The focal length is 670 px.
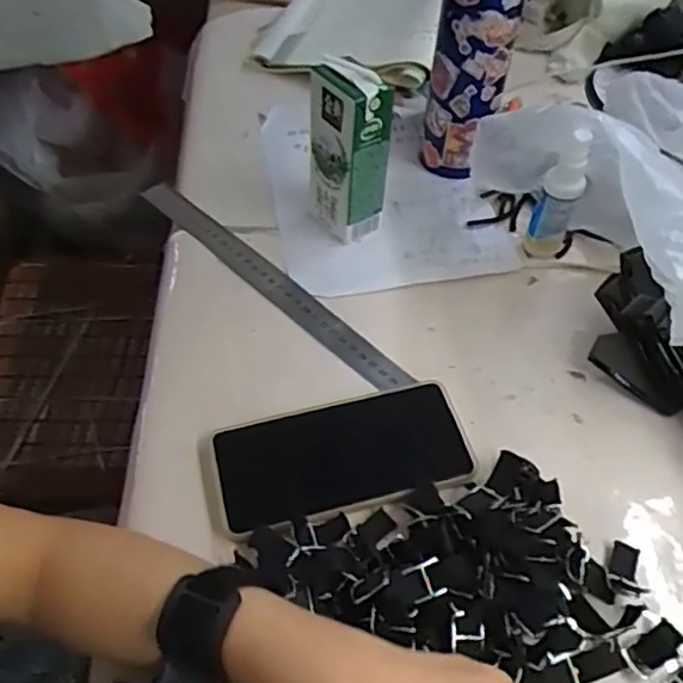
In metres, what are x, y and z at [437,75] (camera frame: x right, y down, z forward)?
(0.082, -0.226, 0.570)

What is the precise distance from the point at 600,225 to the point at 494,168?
101mm

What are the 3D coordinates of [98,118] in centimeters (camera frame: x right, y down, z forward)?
(-39.0, -35.8, 107.8)

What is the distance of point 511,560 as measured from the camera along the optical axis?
38.8 centimetres

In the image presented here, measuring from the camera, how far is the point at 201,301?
0.517 metres

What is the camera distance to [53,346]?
0.774 metres

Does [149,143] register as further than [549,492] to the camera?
Yes

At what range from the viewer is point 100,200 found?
1.037 m

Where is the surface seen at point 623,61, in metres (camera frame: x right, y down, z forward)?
(0.295, -0.292, 0.700)

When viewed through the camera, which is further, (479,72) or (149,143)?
(149,143)

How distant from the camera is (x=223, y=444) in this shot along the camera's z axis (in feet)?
1.450

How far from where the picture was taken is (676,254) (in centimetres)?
37.2

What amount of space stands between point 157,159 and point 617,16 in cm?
67.9

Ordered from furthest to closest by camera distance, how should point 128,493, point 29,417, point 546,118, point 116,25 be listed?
point 116,25
point 29,417
point 546,118
point 128,493

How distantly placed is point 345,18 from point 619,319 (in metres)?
0.486

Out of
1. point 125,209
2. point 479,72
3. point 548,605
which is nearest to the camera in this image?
point 548,605

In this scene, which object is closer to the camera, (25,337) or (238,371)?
(238,371)

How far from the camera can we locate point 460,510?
392mm

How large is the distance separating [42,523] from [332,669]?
180mm

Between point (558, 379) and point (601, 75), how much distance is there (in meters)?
0.401

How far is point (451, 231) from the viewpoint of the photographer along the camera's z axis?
567mm

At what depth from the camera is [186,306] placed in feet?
1.683

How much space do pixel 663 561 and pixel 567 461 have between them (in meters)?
0.081
